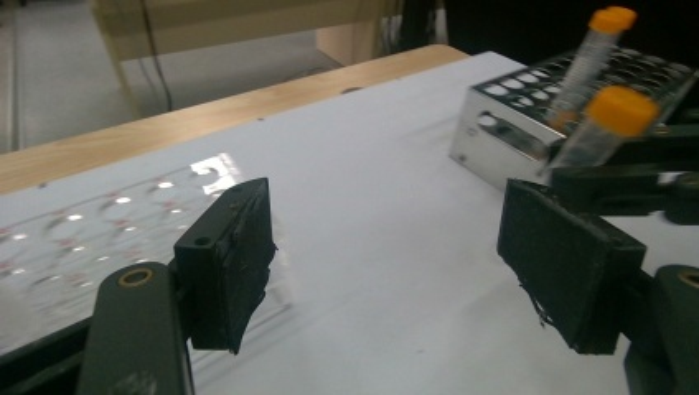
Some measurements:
please estimate depth for the surface at (363, 83)
(A) 50.8 cm
(B) 101.4 cm
A
Range to the surface at (210, 91)?
(A) 110.1 cm
(B) 66.0 cm
(C) 183.5 cm
(D) 305.8 cm
C
What distance separates the surface at (404, 79) from the camera?
(A) 47.6 cm
(B) 27.4 cm
A
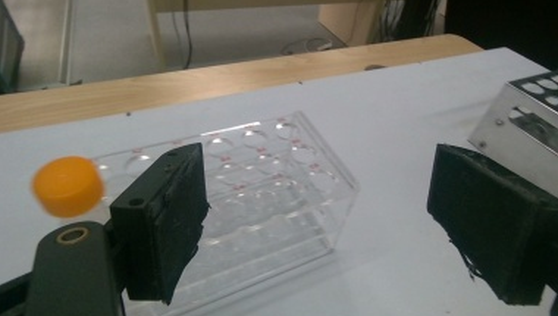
please estimate depth for the surface at (326, 222)
(A) 32.9 cm
(B) 21.2 cm
(C) 13.7 cm
B
Range to the surface at (102, 34)?
(A) 39.3 cm
(B) 409.5 cm
(C) 85.9 cm
(D) 187.5 cm
D
What distance separates the surface at (93, 6) from the camera?
(A) 785.1 cm
(B) 214.2 cm
(C) 330.3 cm
(D) 509.2 cm
B
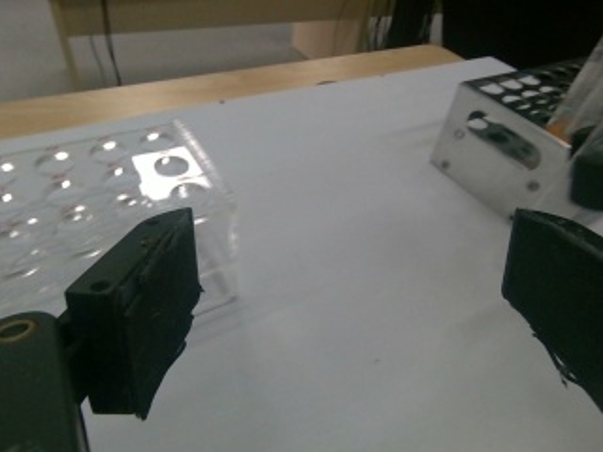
please estimate depth for the surface at (596, 72)
(A) 31.3 cm
(B) 11.7 cm
(C) 19.1 cm
A
Range to the surface at (453, 349)?
(A) 22.4 cm
(B) 11.0 cm
(C) 5.4 cm
(D) 45.6 cm
A
What distance separates the surface at (449, 89) from the camera?
(A) 46.8 cm
(B) 101.4 cm
A
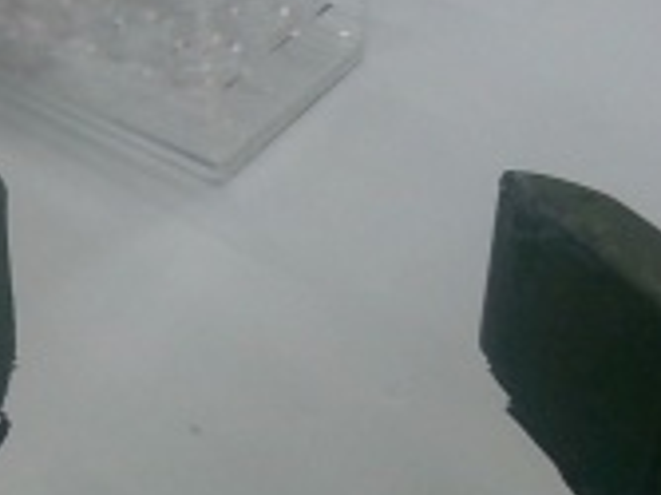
please estimate depth for the surface at (57, 61)
(A) 40.8 cm
(B) 27.0 cm
(C) 17.9 cm
B
Range to the surface at (496, 128)?
(A) 13.8 cm
(B) 27.6 cm
B
What distance separates the surface at (302, 461) from the camera?
(A) 12.3 cm
(B) 19.1 cm
B
